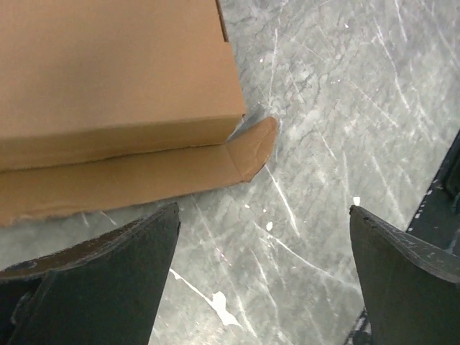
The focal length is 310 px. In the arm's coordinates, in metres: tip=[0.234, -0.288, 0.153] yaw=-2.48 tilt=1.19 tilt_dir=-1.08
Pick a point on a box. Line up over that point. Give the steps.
Box: pixel (108, 104)
Where the gripper would land: (208, 232)
Offset right in the picture ≈ -0.083 m
Offset up in the picture ≈ 0.072 m
Picture right, in the arm's axes = (cos(yaw), sin(yaw)) = (cos(-2.48), sin(-2.48)) = (-0.789, -0.614)
Picture up, in the arm's axes = (-sin(yaw), cos(yaw)) = (0.614, -0.789)
Move = offset right × picture right + offset up × picture up = -0.083 × (-0.789, -0.614) + 0.072 × (0.614, -0.789) = (0.110, -0.006) m
New position = tip + move = (0.234, -0.288) + (0.110, -0.006) = (0.344, -0.294) m
Distance to move = √(0.110² + (-0.006)²) = 0.110 m
Lined up before the move (within 0.02 m)? 0.110 ≥ 0.02, so no
